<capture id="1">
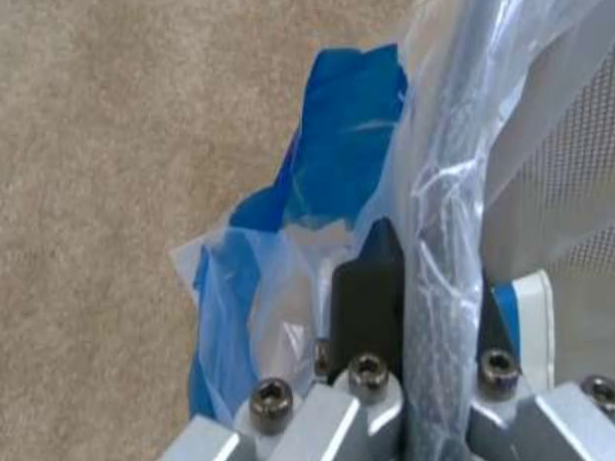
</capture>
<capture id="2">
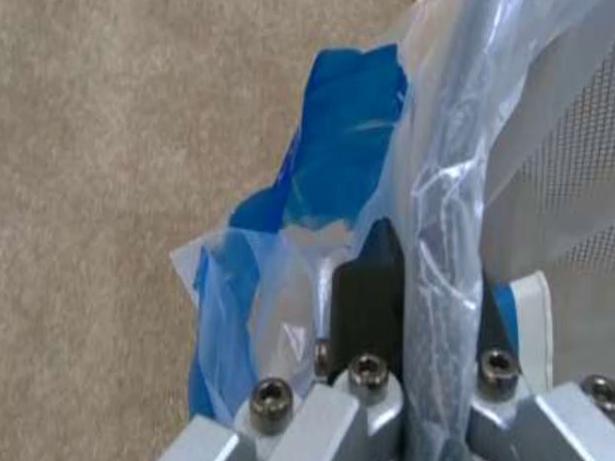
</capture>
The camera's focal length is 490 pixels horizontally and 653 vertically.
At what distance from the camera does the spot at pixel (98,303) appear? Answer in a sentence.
The spot at pixel (98,303) sits about 41.2 centimeters away.
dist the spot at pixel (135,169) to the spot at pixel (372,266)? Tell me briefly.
Close to 38.2 centimeters.
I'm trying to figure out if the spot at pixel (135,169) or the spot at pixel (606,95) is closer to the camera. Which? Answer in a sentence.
Pretty sure it's the spot at pixel (606,95).
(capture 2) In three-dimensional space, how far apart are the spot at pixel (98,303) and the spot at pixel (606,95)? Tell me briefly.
roughly 37.9 centimeters
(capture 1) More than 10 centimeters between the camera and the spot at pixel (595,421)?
no
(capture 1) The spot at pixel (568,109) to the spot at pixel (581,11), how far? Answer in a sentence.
My estimate is 4.3 centimeters.
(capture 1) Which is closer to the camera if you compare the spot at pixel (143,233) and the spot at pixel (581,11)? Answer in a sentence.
That would be the spot at pixel (581,11).
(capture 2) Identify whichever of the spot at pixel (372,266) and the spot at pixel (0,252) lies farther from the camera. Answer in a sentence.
The spot at pixel (0,252) is further.
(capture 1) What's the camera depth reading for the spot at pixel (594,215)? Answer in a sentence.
It's roughly 20.9 centimeters from the lens.
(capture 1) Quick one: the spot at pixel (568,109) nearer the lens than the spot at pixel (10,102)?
yes
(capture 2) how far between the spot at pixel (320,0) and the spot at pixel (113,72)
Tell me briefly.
Roughly 23.1 centimeters in a straight line.
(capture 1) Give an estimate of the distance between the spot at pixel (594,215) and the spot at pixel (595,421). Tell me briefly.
Somewhere around 16.3 centimeters.
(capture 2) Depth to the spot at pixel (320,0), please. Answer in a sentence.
That's 56.6 centimeters.
